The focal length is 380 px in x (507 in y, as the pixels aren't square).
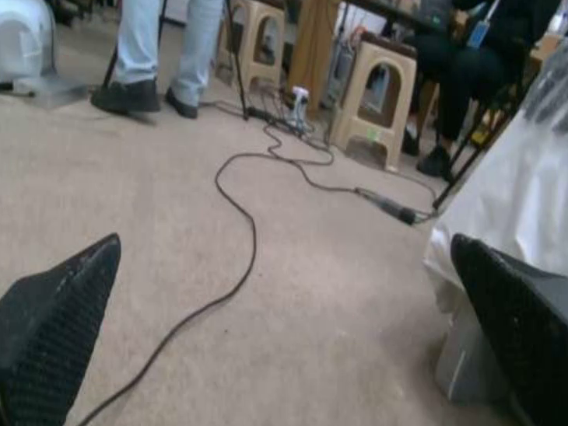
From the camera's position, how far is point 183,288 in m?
0.732

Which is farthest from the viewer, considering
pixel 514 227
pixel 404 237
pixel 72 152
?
pixel 404 237

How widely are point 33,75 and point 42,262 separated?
0.867m

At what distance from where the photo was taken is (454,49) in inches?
76.50

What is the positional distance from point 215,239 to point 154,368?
37.3cm

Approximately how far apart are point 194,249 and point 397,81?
1295mm

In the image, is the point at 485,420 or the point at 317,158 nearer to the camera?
the point at 485,420

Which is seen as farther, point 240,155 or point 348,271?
point 240,155

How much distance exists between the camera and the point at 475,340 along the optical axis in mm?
734

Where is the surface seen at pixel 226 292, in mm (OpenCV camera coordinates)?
(-120, 124, 774)

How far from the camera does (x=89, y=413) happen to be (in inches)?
18.51

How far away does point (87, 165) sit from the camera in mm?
972

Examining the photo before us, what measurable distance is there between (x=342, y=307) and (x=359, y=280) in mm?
144

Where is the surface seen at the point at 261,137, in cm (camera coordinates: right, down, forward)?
(-10.2, -25.7, 173.4)

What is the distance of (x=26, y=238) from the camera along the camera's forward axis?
2.205ft

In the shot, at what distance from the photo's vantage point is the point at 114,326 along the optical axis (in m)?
0.597

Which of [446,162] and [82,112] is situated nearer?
[82,112]

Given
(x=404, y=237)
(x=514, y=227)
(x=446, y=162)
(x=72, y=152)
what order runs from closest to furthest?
(x=514, y=227) < (x=72, y=152) < (x=404, y=237) < (x=446, y=162)

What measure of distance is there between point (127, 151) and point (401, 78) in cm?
122.3

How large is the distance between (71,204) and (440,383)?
842mm

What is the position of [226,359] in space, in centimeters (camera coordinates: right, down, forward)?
(-9.9, 18.9, 63.4)

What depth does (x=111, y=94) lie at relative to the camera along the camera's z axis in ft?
4.412

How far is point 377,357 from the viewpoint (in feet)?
2.591
